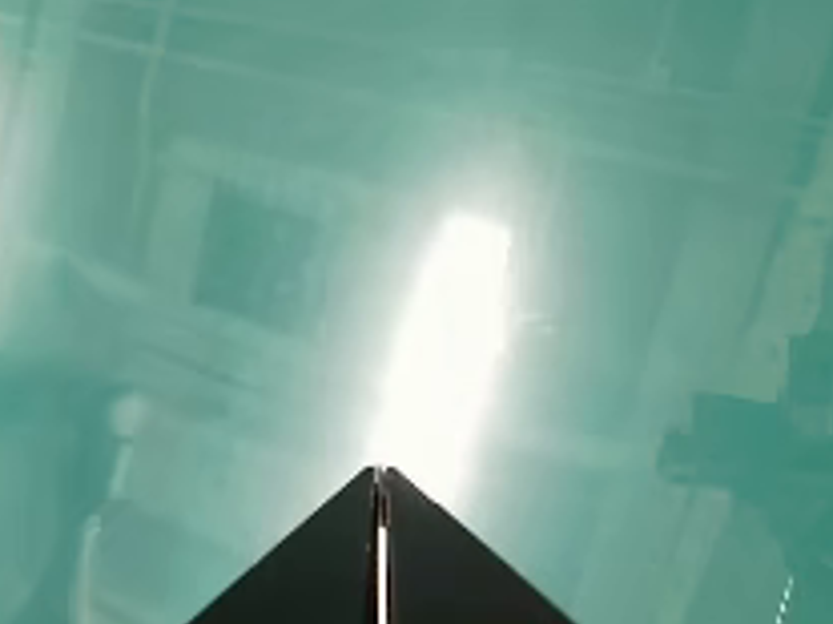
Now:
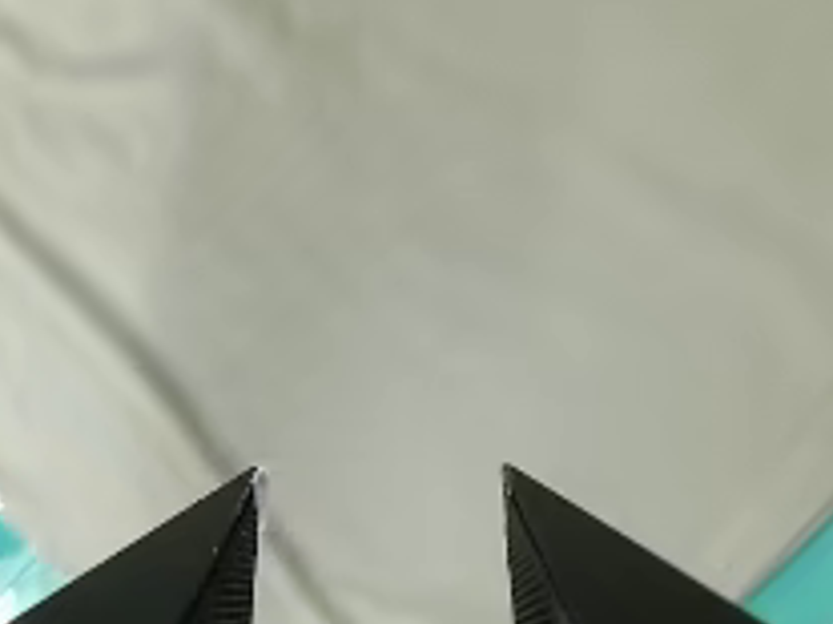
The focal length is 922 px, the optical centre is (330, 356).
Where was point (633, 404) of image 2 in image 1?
[691, 329]
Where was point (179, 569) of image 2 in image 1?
on the gripper
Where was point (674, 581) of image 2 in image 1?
on the gripper
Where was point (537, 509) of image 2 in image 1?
on the gripper
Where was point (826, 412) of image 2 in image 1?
out of view
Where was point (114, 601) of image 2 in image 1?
on the gripper
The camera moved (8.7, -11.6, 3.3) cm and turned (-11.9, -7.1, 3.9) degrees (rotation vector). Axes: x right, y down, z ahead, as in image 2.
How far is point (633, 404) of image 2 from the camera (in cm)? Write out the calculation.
Match in image 1: (691, 329)
Lens distortion: small
Corrected for the turn = (691, 329) rotated by (11.9, 7.1, -3.9) degrees = (835, 94)
Parallax in y = 94 - 404 = -310 px
Pixels from centre = 94 - 356 = -262 px
Depth = (focal length * move down - pixels from centre * move ahead) / parallax = (922 * (-11.6) - (-262) * 3.3) / (-310) = (-10695.2 - (-864.6)) / (-310) = -9830.6 / (-310) = 31.7 cm
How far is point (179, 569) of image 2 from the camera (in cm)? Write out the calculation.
Match in image 1: it moves with the camera, so can't triangulate
Estimated depth ~ 12.4 cm
